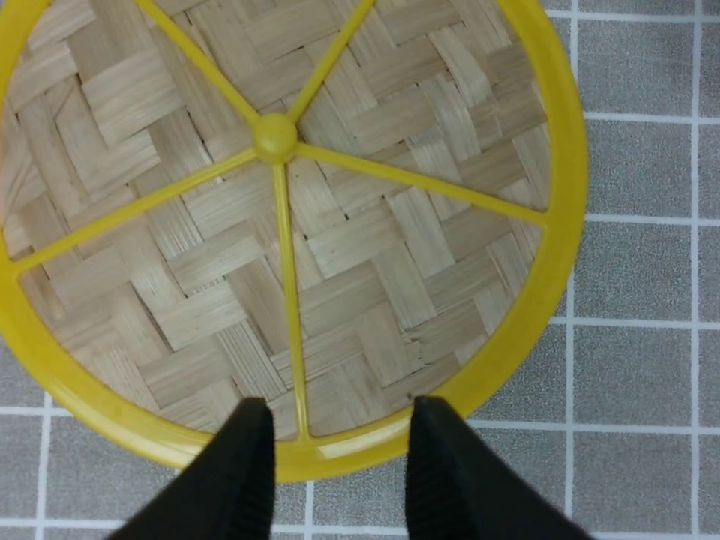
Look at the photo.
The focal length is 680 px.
Prompt: what depth is the spot at 32,211 at
Options: 63 cm | 107 cm | 22 cm | 38 cm
Response: 22 cm

Prompt: How far does the camera sit from the spot at 495,445?
Options: 25 cm | 44 cm
Response: 25 cm

Prompt: What distance is the spot at 400,456 from the camera at?
Options: 25 cm | 6 cm | 12 cm
Response: 25 cm

Prompt: More than 9 cm between the camera and the spot at 211,280?
Options: No | Yes
Response: Yes

Prompt: What distance is there between the spot at 430,354 and the spot at 325,220?
Options: 3 cm | 10 cm | 6 cm | 19 cm
Response: 6 cm

